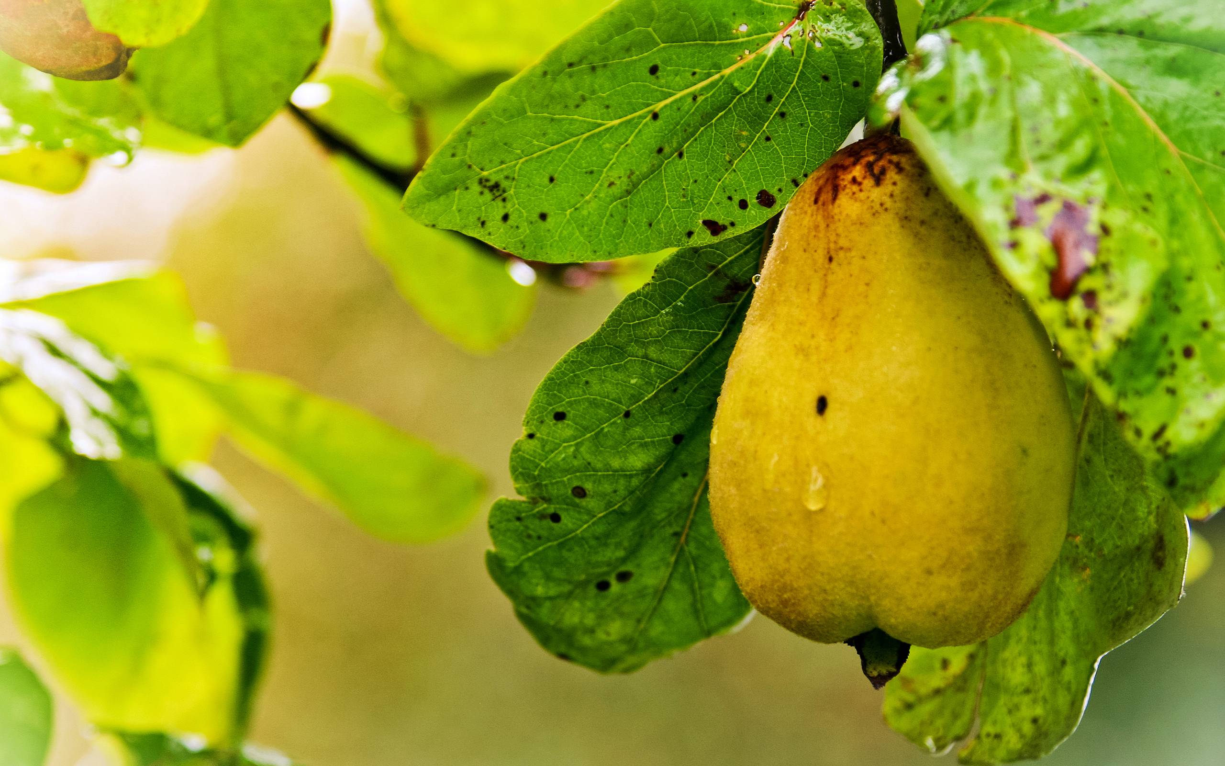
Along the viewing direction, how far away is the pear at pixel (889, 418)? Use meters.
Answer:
That's 0.259 m.
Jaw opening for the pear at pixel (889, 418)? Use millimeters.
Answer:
Around 65 mm across.
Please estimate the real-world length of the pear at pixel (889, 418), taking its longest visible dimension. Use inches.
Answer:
I'd put the pear at pixel (889, 418) at 3.6 in.
